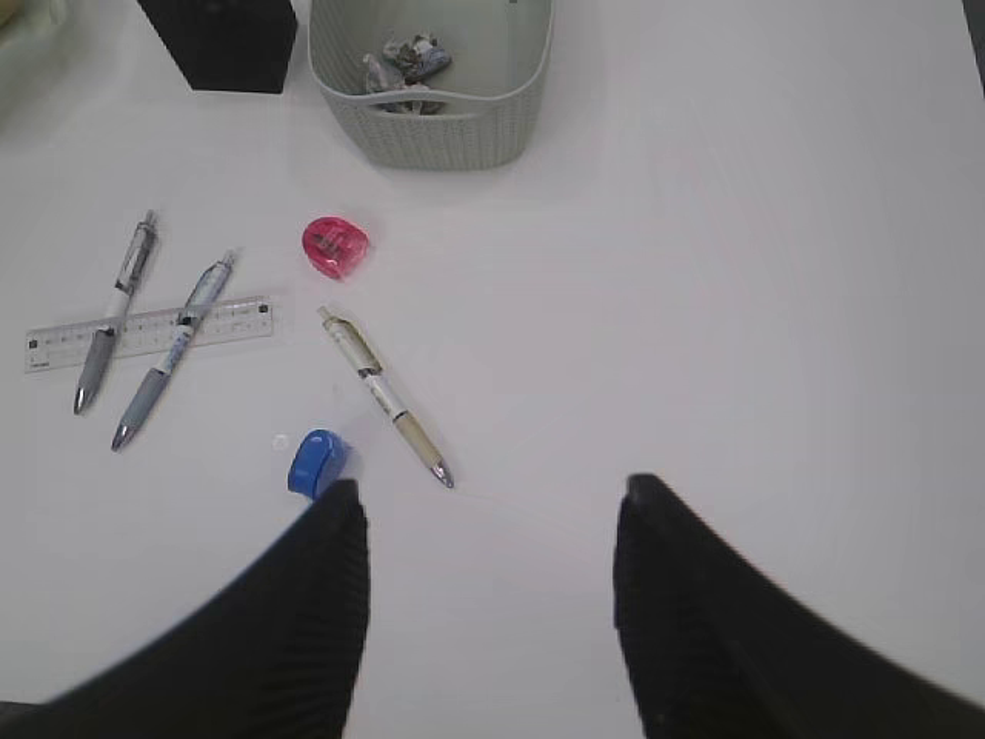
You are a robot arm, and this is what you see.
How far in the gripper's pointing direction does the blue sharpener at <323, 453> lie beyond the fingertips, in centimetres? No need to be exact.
27 cm

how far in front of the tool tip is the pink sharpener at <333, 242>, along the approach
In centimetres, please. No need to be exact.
39 cm

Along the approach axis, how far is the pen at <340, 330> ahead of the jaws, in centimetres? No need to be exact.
35 cm

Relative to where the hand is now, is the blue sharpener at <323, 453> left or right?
left

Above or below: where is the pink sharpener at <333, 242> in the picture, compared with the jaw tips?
above

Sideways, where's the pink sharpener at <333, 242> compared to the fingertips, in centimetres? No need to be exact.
left: 10 cm

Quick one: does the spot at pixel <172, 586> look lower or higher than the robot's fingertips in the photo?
lower

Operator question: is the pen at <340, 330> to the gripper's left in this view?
yes

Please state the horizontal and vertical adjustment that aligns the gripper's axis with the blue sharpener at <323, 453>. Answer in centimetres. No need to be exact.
left: 9 cm; down: 17 cm

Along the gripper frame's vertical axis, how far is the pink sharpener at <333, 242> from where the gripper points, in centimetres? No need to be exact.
down: 8 cm

